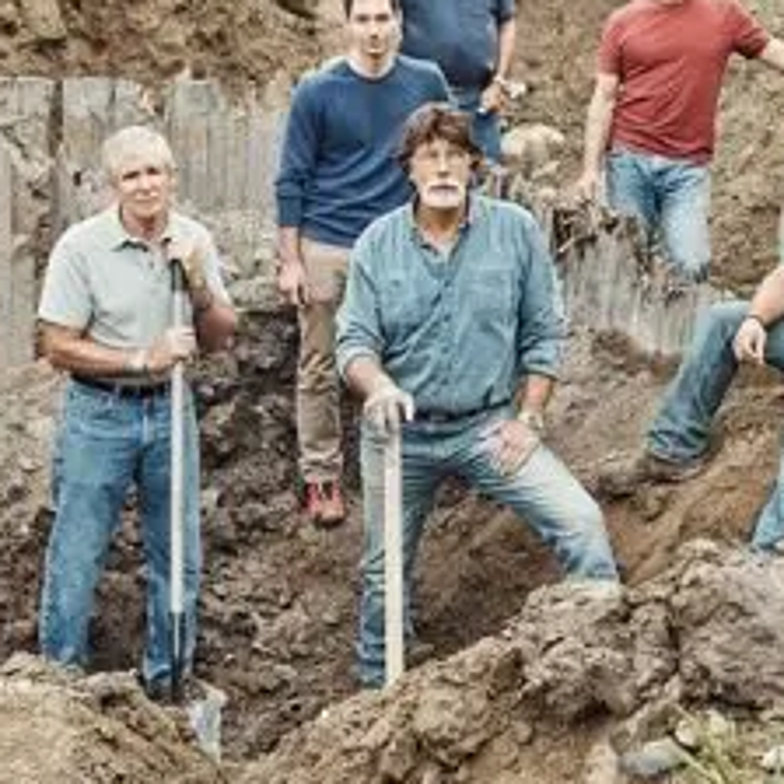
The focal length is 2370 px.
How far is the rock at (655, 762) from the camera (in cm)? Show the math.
Edges: (621, 770), (682, 750)
Real span: about 12.7 cm
Span in pixels = sqrt((682 - 621)^2 + (770 - 750)^2) = 64 px
Distance = focal length * real span / span in pixels = 2370 * 12.7 / 64 = 470.3 cm
